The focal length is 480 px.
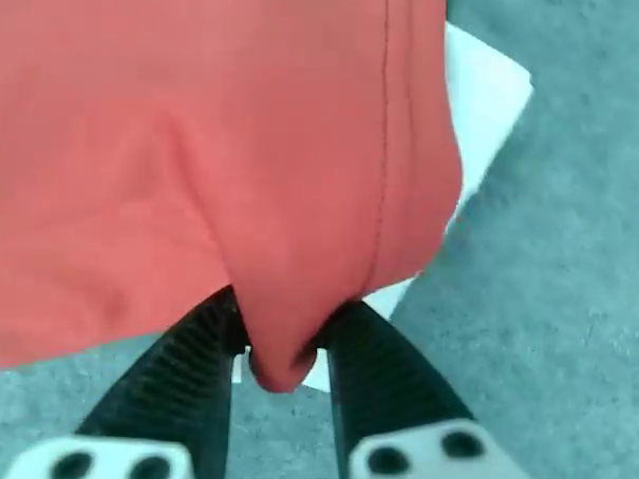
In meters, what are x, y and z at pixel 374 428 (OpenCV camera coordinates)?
(0.010, 0.033, 0.085)

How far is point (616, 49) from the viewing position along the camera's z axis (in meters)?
0.239

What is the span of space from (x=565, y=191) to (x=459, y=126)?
0.110 metres

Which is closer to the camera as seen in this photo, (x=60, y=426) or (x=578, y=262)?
(x=60, y=426)

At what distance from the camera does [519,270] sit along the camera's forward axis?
0.848 ft

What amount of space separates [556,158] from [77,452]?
246 millimetres

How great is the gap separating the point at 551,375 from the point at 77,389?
250mm

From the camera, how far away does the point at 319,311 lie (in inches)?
5.11

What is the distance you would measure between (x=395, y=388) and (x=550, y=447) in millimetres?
250

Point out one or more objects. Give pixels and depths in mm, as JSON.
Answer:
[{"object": "white shirt", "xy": [488, 87], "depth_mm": 173}]

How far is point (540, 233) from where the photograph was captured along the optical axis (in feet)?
0.838

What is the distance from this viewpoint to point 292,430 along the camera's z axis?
0.252 m

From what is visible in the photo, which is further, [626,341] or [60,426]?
[626,341]

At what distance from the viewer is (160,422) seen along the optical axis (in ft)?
0.275

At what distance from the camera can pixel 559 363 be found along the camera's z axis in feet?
0.911

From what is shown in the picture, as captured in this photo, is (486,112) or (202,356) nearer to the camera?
(202,356)

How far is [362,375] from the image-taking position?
9.9cm

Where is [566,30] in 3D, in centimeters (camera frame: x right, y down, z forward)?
(12.0, -10.2, 23.2)
